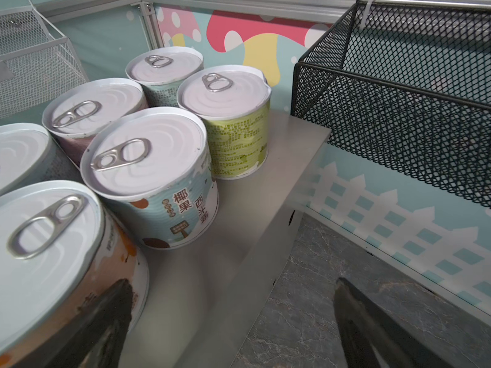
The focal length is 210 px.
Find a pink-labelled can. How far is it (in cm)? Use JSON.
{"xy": [82, 111], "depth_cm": 15.9}
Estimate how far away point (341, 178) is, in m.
0.47
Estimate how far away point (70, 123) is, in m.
0.15
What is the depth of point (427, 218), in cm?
39.2
